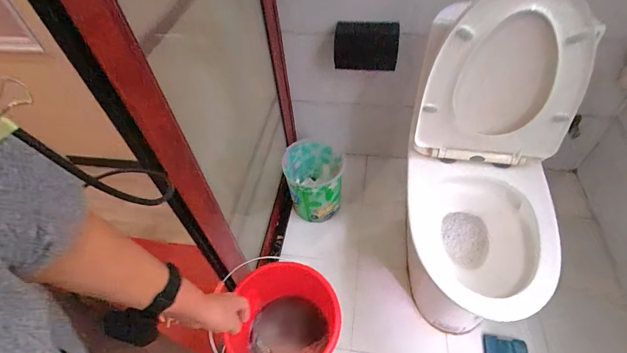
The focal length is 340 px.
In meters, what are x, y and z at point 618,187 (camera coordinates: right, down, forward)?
(1.182, 0.043, 1.323)

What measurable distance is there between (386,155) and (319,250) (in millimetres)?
542

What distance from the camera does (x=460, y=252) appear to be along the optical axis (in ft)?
3.368

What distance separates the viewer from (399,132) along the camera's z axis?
1.462 m

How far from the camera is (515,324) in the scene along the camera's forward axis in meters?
1.088

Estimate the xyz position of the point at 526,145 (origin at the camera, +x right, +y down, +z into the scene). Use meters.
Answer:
(0.603, -0.087, 0.964)

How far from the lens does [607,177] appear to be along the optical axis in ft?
4.429

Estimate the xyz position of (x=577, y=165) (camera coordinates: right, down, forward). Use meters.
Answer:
(1.096, -0.047, 1.416)

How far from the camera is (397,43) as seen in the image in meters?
1.177

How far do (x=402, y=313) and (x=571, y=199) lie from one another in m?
0.901

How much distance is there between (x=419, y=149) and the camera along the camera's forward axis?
1.046 metres

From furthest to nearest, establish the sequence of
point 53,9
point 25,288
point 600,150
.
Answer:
1. point 600,150
2. point 53,9
3. point 25,288

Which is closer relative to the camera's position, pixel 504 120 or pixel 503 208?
pixel 504 120

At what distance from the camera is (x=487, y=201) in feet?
3.458

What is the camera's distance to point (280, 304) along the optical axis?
107.5 cm

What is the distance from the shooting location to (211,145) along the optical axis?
1295 mm

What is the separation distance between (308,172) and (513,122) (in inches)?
31.71

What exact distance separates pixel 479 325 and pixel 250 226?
89.2 centimetres

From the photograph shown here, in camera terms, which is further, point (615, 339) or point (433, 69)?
point (615, 339)

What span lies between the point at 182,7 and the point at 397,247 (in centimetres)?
122.3

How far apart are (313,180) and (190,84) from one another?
63.3 centimetres

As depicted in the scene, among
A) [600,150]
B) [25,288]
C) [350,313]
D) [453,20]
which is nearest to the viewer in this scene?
[25,288]

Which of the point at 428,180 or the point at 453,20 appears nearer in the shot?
the point at 453,20
